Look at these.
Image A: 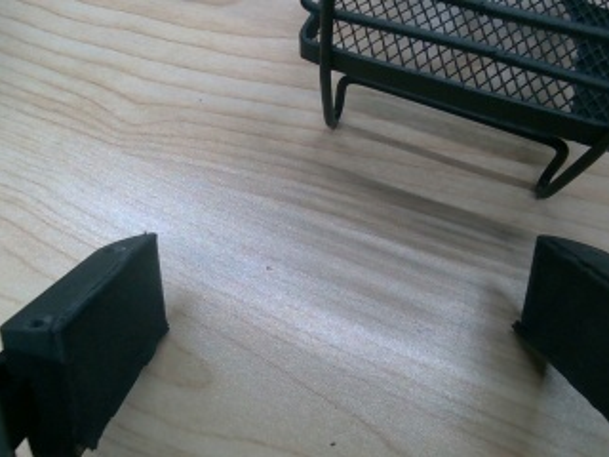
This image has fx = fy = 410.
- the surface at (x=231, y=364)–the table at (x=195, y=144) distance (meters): 0.066
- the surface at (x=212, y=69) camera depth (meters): 0.139
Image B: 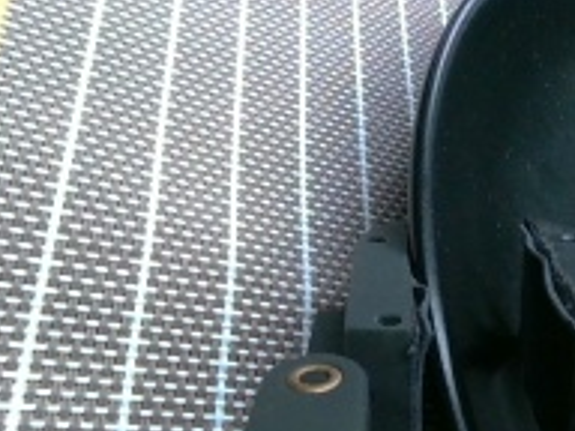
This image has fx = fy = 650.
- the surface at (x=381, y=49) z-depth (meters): 0.148
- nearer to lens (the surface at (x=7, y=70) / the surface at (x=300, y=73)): surface at (x=7, y=70)
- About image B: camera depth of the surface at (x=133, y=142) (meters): 0.113
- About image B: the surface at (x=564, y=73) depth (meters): 0.154
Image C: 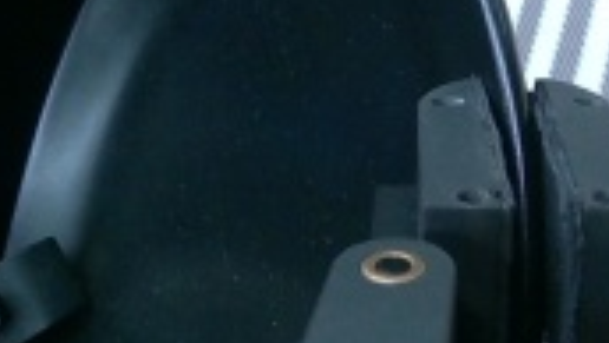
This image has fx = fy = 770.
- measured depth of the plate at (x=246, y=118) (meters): 0.207
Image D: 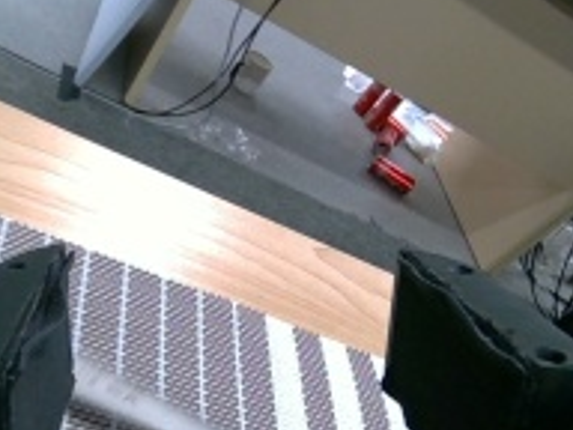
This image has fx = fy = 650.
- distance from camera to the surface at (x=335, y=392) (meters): 0.210
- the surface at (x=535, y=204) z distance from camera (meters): 1.945
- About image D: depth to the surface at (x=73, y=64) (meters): 1.469
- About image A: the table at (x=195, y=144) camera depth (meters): 0.124
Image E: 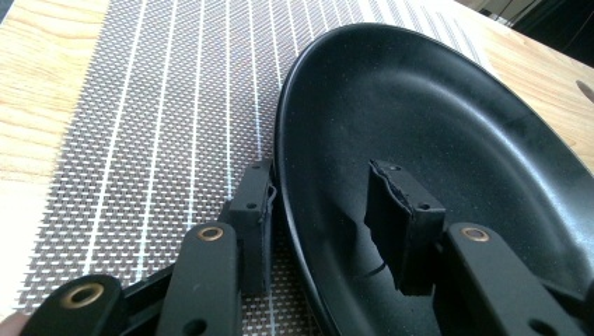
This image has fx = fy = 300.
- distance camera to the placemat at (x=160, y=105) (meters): 0.115
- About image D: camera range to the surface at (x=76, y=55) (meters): 1.502
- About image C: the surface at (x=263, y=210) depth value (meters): 0.195
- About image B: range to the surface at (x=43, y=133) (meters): 0.108
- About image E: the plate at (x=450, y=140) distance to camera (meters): 0.178
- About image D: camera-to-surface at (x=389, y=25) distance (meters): 1.440
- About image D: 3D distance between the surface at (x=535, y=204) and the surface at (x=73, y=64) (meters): 1.308
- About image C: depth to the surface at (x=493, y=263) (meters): 0.076
